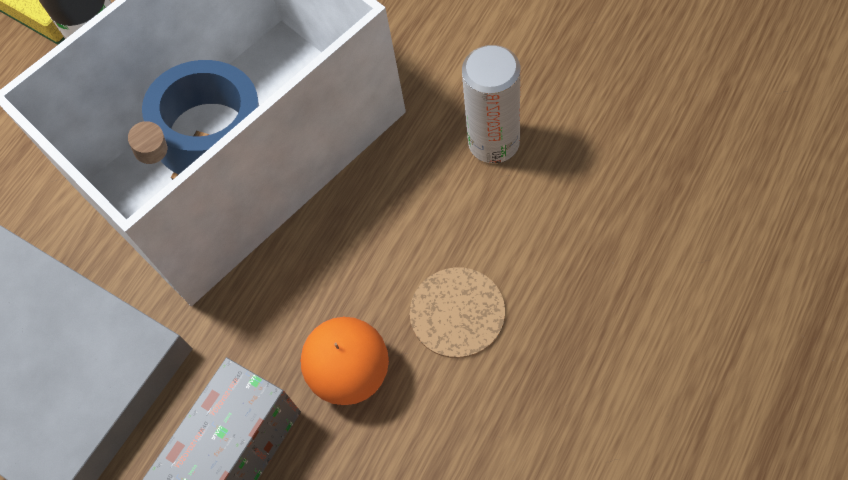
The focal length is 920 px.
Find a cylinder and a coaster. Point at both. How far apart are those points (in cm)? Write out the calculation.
Cylinder: at (147, 142), depth ≈ 81.6 cm
Coaster: at (457, 312), depth ≈ 86.9 cm
Offset across the image ≈ 31.8 cm
Depth offset = 86.9 - 81.6 = 5.3 cm
Straight-line distance = √(offset across the image² + depth offset²) = √(31.8² + 5.3²) = 32.2 cm
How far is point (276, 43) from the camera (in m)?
1.026
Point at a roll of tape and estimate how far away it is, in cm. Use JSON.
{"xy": [193, 92], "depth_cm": 90.8}
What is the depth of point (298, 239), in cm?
92.2
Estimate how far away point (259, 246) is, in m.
0.923
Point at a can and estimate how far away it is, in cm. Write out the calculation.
Location: (492, 103)
Opposite edges: (465, 104), (519, 104)
Size in the image = 519 - 465 = 54 px
True size ≈ 5.0 cm
Distance from the camera = focal length × true size / size in the image = 920 × 5.0 / 54 = 85.2 cm
